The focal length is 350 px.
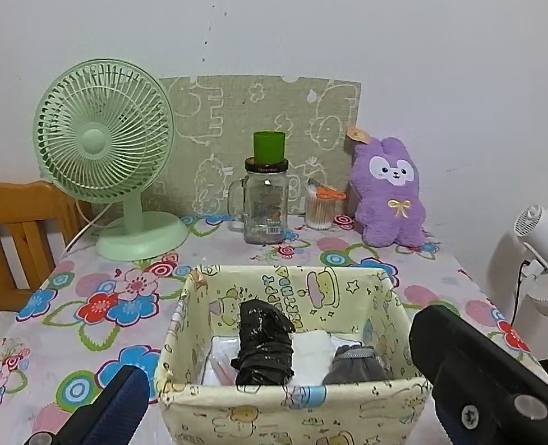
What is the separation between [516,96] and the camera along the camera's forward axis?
63.7 cm

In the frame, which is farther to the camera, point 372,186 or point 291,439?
point 372,186

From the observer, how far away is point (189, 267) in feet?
1.70

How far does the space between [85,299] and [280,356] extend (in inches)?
12.70

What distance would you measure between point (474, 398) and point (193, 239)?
0.58 metres

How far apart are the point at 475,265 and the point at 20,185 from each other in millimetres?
1150

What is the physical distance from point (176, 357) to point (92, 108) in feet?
1.14

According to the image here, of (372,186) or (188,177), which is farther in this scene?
(188,177)

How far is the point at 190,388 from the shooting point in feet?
0.64

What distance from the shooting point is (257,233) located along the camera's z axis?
1.899 ft

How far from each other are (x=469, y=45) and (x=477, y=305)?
551 mm

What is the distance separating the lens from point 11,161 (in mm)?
619

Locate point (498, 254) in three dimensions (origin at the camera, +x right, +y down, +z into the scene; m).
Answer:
(0.618, 0.071, 0.808)

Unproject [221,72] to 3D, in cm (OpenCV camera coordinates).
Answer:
(-10.0, -28.7, 60.9)

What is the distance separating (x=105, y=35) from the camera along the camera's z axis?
0.55 metres

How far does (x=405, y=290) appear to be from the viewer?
471 millimetres

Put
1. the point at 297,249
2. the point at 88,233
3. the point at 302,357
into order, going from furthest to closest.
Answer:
the point at 88,233 > the point at 297,249 > the point at 302,357

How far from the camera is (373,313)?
13.02 inches

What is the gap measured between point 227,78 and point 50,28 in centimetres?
41.1

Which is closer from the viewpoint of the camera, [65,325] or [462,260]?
[65,325]

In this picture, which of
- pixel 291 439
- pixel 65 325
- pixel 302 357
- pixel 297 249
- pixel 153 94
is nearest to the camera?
pixel 291 439

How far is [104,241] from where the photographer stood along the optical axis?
56.1cm

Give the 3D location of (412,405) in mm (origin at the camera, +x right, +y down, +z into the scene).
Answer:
(99, 128, 207)
